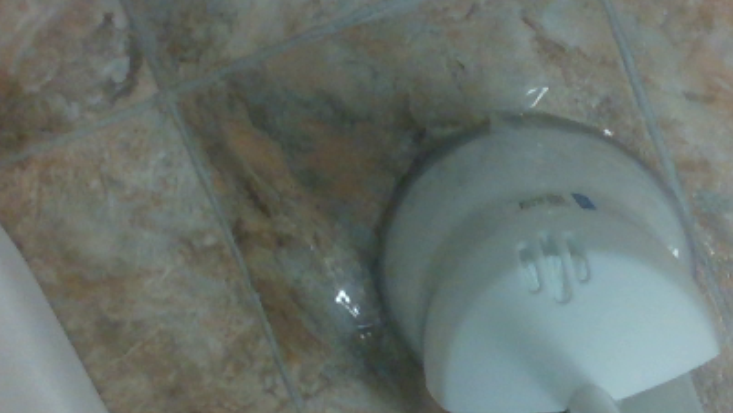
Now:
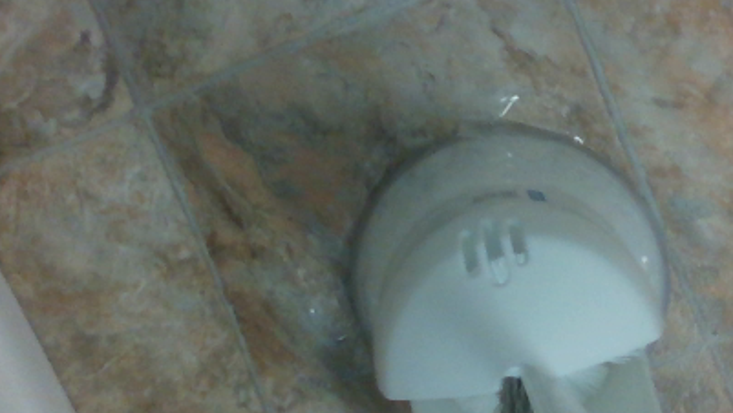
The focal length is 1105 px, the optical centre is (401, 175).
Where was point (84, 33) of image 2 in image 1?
[108, 15]
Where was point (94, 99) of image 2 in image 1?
[117, 83]
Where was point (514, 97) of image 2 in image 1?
[544, 88]
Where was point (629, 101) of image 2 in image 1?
[660, 93]
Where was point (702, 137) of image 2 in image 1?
[732, 131]
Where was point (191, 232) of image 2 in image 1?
[216, 220]
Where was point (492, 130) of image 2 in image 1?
[523, 122]
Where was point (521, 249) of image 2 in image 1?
[582, 265]
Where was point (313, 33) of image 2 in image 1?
[342, 20]
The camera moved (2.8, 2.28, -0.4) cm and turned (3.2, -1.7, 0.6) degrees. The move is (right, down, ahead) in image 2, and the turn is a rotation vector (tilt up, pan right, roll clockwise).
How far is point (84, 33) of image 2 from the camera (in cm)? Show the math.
Match in image 1: (108, 15)
Lens distortion: small
With the camera's turn undone = (108, 15) rotated by (-3.2, 1.7, -0.6) degrees = (143, 81)
Disparity in x = 143 - 84 = 59 px
Pixels from centre = 143 - 401 = -258 px
Depth = (focal length * move right - pixels from centre * move ahead) / disparity = (1105 * 2.8 - (-258) * (-0.4)) / 59 = (3094 - 103.2) / 59 = 2990.8 / 59 = 50.7 cm
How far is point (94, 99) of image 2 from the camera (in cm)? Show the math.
Match in image 1: (117, 83)
Lens distortion: small
With the camera's turn undone = (117, 83) rotated by (-3.2, 1.7, -0.6) degrees = (152, 148)
Disparity in x = 152 - 94 = 58 px
Pixels from centre = 152 - 401 = -249 px
Depth = (focal length * move right - pixels from centre * move ahead) / disparity = (1105 * 2.8 - (-249) * (-0.4)) / 58 = (3094 - 99.6) / 58 = 2994.4 / 58 = 51.6 cm
